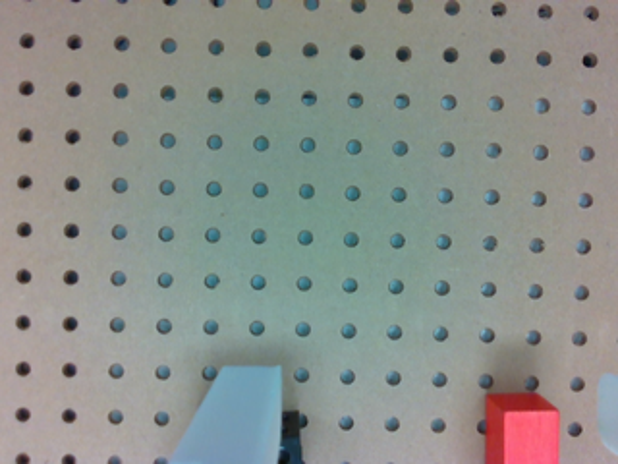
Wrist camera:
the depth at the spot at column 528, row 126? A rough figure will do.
33 cm.
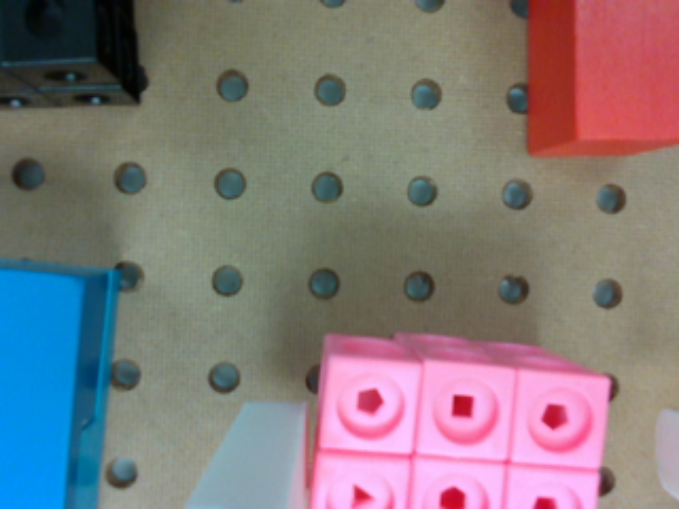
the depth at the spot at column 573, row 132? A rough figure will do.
15 cm.
